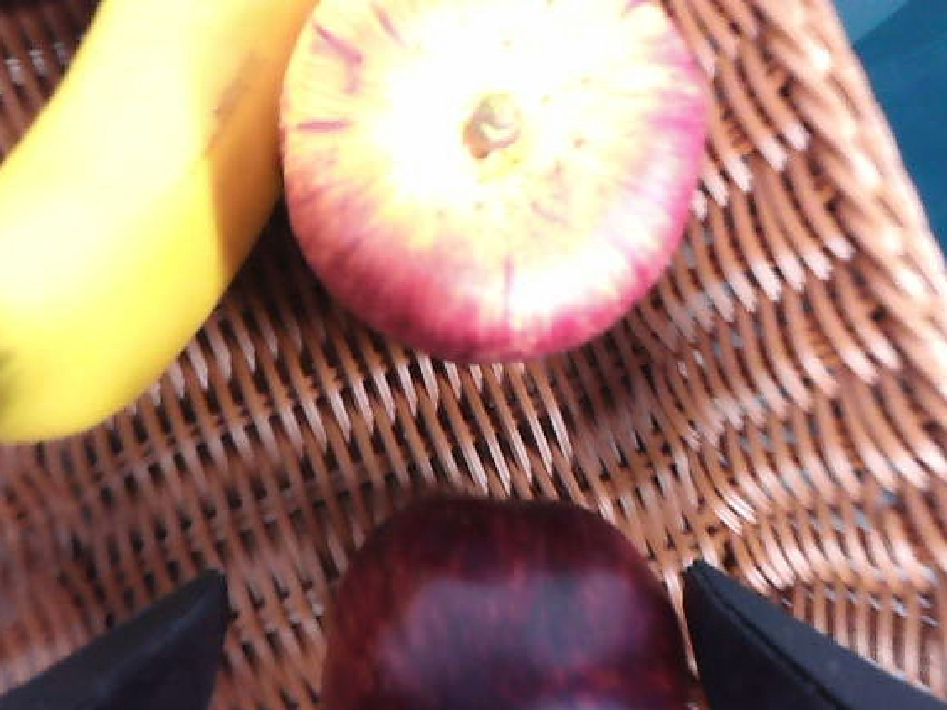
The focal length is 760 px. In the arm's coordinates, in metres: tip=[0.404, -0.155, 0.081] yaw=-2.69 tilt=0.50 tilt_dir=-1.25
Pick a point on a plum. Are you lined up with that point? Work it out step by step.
Plum: at (499, 653)
Where the gripper would land: (465, 587)
Gap right in the picture: about 0.004 m
Gap up in the picture: about -0.008 m
Picture right, in the arm's axes = (cos(yaw), sin(yaw)) = (cos(-2.69), sin(-2.69)) = (-0.900, -0.436)
Picture up, in the arm's axes = (-sin(yaw), cos(yaw)) = (0.436, -0.900)
Move = gap right * picture right + gap up * picture up = 0.004 * (-0.900, -0.436) + (-0.008) * (0.436, -0.900) = (-0.007, 0.005) m
New position = tip + move = (0.404, -0.155) + (-0.007, 0.005) = (0.397, -0.150) m
Length of the move = sqrt((-0.007)^2 + 0.005^2) = 0.009 m
Lined up (within 0.02 m)? 0.009 < 0.02, so yes
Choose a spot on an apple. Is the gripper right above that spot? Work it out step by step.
Apple: at (489, 168)
Where the gripper would land: (465, 587)
Gap right in the picture: about 0.003 m
Gap up in the picture: about 0.062 m
Picture right, in the arm's axes = (cos(yaw), sin(yaw)) = (cos(-2.69), sin(-2.69)) = (-0.900, -0.436)
Picture up, in the arm's axes = (-sin(yaw), cos(yaw)) = (0.436, -0.900)
Move = gap right * picture right + gap up * picture up = 0.003 * (-0.900, -0.436) + 0.062 * (0.436, -0.900) = (0.024, -0.057) m
New position = tip + move = (0.404, -0.155) + (0.024, -0.057) = (0.428, -0.212) m
Length of the move = sqrt(0.024^2 + (-0.057)^2) = 0.062 m
Lined up (within 0.02 m)? 0.062 >= 0.02, so no
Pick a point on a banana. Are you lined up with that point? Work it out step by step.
Banana: at (93, 237)
Where the gripper would land: (465, 587)
Gap right in the picture: about -0.053 m
Gap up in the picture: about 0.050 m
Picture right, in the arm's axes = (cos(yaw), sin(yaw)) = (cos(-2.69), sin(-2.69)) = (-0.900, -0.436)
Picture up, in the arm's axes = (-sin(yaw), cos(yaw)) = (0.436, -0.900)
Move = gap right * picture right + gap up * picture up = -0.053 * (-0.900, -0.436) + 0.050 * (0.436, -0.900) = (0.070, -0.022) m
New position = tip + move = (0.404, -0.155) + (0.070, -0.022) = (0.474, -0.177) m
Length of the move = sqrt(0.070^2 + (-0.022)^2) = 0.073 m
Lined up (within 0.02 m)? 0.073 >= 0.02, so no
